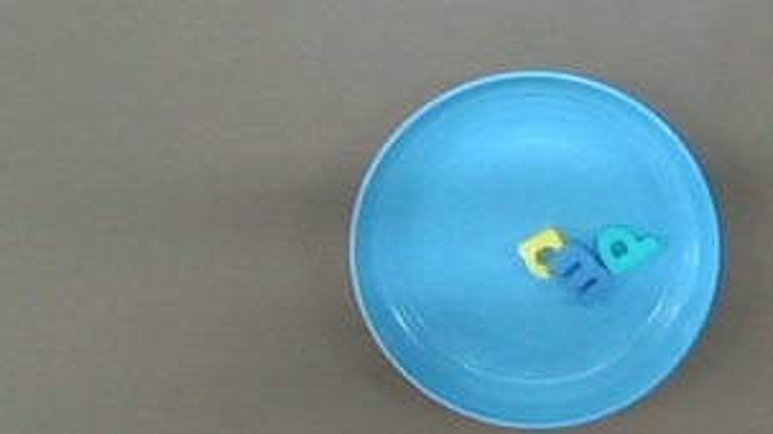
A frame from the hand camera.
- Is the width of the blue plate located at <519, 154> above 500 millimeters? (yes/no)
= no
